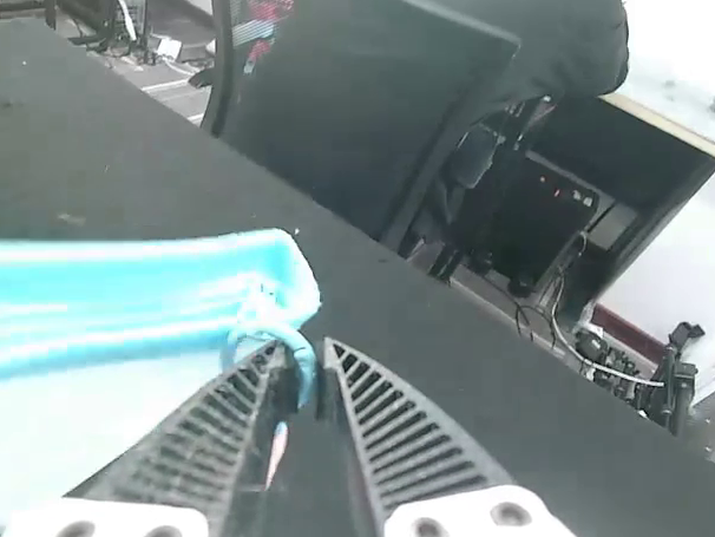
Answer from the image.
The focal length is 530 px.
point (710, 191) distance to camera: 52.2 in.
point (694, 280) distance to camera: 55.9 in.
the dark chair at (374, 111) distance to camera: 27.0 in.
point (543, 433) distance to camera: 15.5 in.
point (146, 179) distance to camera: 18.2 in.
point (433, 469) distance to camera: 3.6 in.
